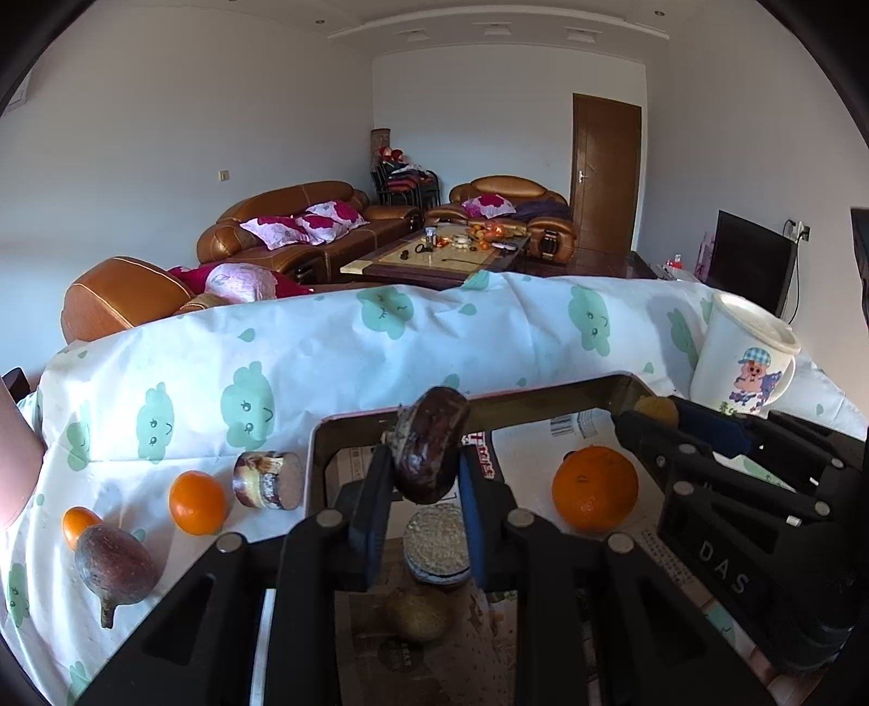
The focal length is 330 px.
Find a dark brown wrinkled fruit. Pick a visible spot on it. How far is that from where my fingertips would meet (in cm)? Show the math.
Where the fingertips would meet: at (424, 458), depth ≈ 13.1 cm
Dark brown wrinkled fruit: at (432, 451), depth ≈ 10.3 cm
Forward = object depth − fingertip depth = 10.3 − 13.1 = -2.8 cm
Right of the fingertips ≈ 0.3 cm
Down from the fingertips ≈ -0.9 cm
Distance = √(forward² + right² + down²) = √((-2.8)² + 0.3² + (-0.9)²) = 3.0 cm
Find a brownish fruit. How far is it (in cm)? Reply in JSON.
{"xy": [419, 614], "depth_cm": 10.2}
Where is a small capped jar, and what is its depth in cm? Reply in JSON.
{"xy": [438, 546], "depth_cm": 12.2}
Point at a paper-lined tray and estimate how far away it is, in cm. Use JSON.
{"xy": [543, 392], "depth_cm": 18.7}
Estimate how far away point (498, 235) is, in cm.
192.6
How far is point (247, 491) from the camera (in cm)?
15.1
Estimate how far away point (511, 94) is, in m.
2.929
